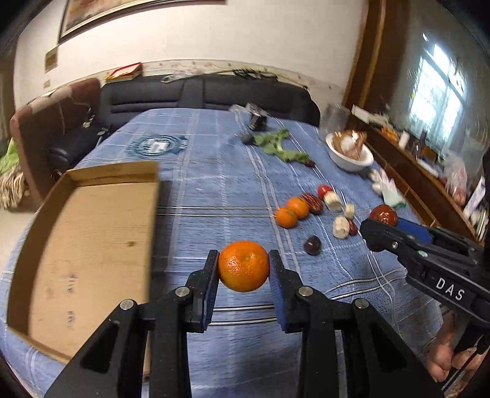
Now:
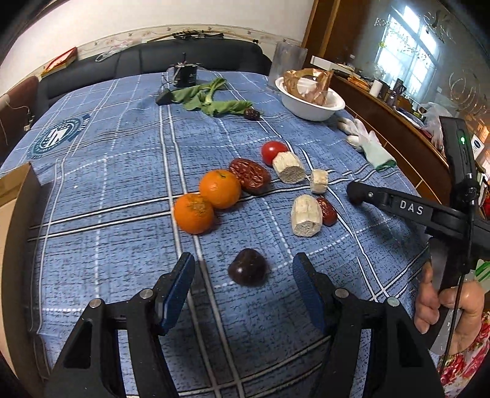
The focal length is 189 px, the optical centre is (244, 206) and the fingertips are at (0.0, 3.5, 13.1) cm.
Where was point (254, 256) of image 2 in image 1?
[317, 240]
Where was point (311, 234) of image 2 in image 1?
[343, 237]
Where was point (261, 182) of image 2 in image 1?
[319, 208]
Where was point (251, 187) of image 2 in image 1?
[313, 209]
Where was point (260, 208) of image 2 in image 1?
[316, 221]
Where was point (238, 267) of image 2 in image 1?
[310, 243]
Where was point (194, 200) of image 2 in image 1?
[289, 210]
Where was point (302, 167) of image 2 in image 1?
[340, 202]
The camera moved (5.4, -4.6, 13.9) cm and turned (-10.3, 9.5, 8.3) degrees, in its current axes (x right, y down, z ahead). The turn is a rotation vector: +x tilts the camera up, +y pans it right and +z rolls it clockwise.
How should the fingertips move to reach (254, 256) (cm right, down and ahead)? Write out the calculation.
In image 1: (317, 240)
Lens distortion: small
Without the rotation = (317, 240) rotated by (10.3, -9.5, -8.3) degrees = (284, 197)
Shift in y = 197 - 256 = -59 px
Pixels from centre = 197 - 206 = -9 px
Depth = (focal length * move down - pixels from centre * move ahead) / shift = (189 * (-4.6) - (-9) * 13.9) / (-59) = (-869.4 - (-125.1)) / (-59) = -744.3 / (-59) = 12.6 cm
Right of the camera = (x - centre x) * depth / focal length = (254 - 244) * 12.6 / 189 = 0.7 cm
Down from the camera = (y - centre y) * depth / focal length = (256 - 206) * 12.6 / 189 = 3.3 cm
From the fingertips = (right, down, depth) - fingertips = (0.7, 3.3, 12.6) - (0.0, 3.5, 13.1) = (0.7, -0.2, -0.5) cm
Between the fingers? yes
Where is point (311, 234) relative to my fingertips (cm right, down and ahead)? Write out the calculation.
In image 1: (343, 237)
Lens distortion: noticeable, but triangulation still works here
Without the rotation = (343, 237) rotated by (10.3, -9.5, -8.3) degrees = (306, 191)
Shift in y = 191 - 234 = -43 px
Pixels from centre = 191 - 206 = -15 px
Depth = (focal length * move down - pixels from centre * move ahead) / shift = (189 * (-4.6) - (-15) * 13.9) / (-43) = (-869.4 - (-208.5)) / (-43) = -660.9 / (-43) = 15.4 cm
Right of the camera ≈ 5.9 cm
Down from the camera ≈ 2.5 cm
From the fingertips = (right, down, depth) - fingertips = (5.9, 2.5, 15.4) - (0.0, 3.5, 13.1) = (5.9, -1.0, 2.3) cm
Between the fingers? no
